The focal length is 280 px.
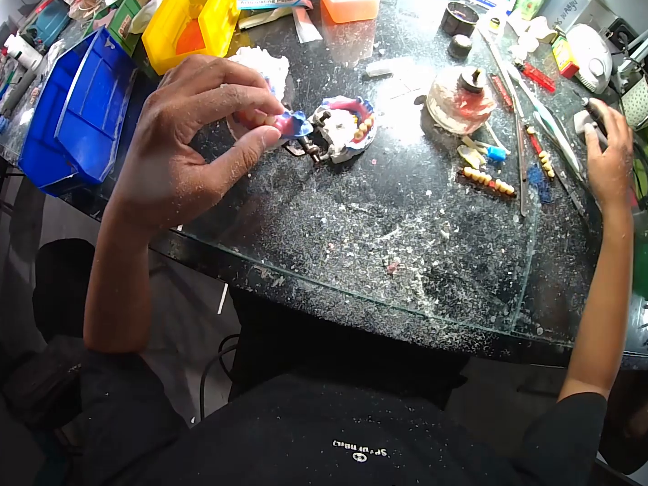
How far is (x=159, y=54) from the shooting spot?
264 mm

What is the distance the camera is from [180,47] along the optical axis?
28.8 centimetres

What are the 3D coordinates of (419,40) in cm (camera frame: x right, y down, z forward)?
(13.4, -28.2, 29.7)

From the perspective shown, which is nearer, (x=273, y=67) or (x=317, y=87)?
(x=273, y=67)

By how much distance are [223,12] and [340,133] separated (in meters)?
0.260

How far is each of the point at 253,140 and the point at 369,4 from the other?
305 millimetres

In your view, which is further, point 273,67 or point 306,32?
point 306,32

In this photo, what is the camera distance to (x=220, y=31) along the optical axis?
28.0cm

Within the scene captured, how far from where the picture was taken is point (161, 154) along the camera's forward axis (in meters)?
0.122

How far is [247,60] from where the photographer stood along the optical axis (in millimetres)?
255

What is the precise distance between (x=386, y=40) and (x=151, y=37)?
320 millimetres

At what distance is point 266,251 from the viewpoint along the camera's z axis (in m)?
0.280

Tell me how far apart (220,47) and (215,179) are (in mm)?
288

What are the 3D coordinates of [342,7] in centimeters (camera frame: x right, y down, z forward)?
(2.3, -31.5, 27.4)

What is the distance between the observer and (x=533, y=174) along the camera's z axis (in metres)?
0.271

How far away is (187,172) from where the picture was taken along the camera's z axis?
0.141m

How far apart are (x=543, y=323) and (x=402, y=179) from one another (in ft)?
0.838

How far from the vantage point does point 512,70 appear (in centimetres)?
27.7

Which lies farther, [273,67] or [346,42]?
[346,42]

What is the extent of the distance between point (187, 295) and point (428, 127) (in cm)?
108.6

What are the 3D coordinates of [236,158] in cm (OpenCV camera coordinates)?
(-5.2, -5.0, 15.5)
